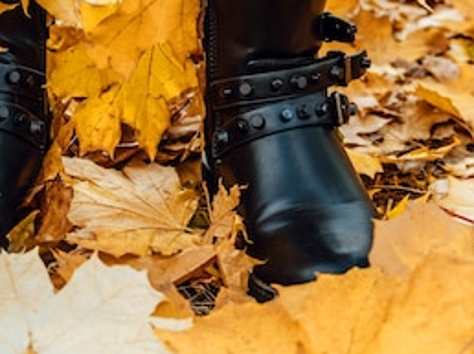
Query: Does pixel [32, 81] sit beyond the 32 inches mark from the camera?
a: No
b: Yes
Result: b
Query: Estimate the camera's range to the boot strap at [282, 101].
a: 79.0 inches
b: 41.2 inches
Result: b
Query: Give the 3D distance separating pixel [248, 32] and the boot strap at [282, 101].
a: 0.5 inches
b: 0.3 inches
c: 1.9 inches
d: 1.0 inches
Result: c
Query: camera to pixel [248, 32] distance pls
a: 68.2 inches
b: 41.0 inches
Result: b
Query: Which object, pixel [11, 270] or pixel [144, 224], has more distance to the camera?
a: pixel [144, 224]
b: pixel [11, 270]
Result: a
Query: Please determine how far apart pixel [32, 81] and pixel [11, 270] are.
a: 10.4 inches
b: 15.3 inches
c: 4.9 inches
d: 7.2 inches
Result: d
